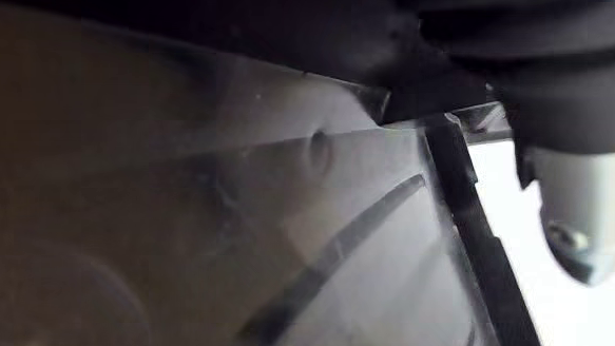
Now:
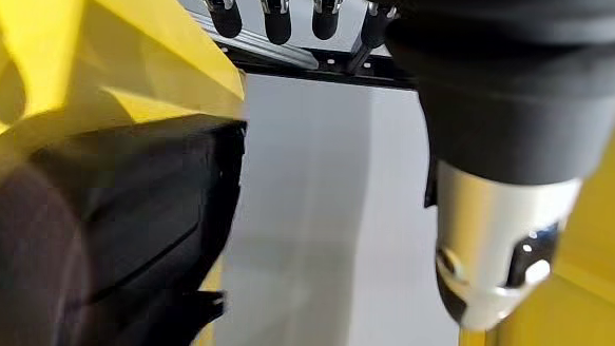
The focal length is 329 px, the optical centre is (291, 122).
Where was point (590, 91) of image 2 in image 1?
moved
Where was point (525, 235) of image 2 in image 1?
moved
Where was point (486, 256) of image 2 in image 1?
moved
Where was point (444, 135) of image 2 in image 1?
on the gripper
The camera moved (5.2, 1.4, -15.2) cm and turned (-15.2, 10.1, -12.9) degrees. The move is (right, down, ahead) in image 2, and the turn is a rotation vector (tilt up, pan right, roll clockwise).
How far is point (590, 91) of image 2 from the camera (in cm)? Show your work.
In image 1: it moved, so can't triangulate
Estimated depth ≈ 4.9 cm
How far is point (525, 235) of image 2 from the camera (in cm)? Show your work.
In image 1: it moved, so can't triangulate
Estimated depth ≈ 6.5 cm
